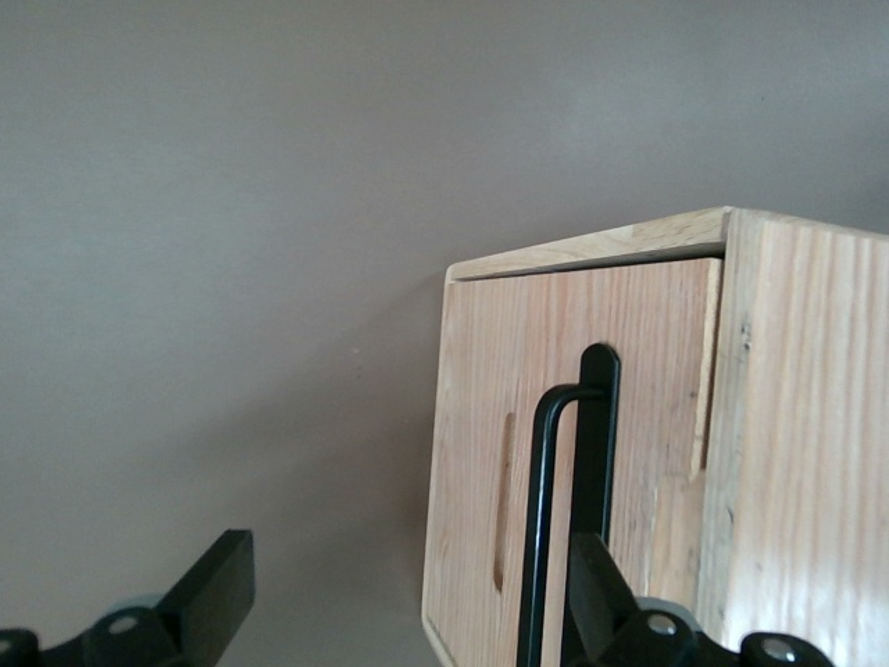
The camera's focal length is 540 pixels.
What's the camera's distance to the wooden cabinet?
18.5 cm.
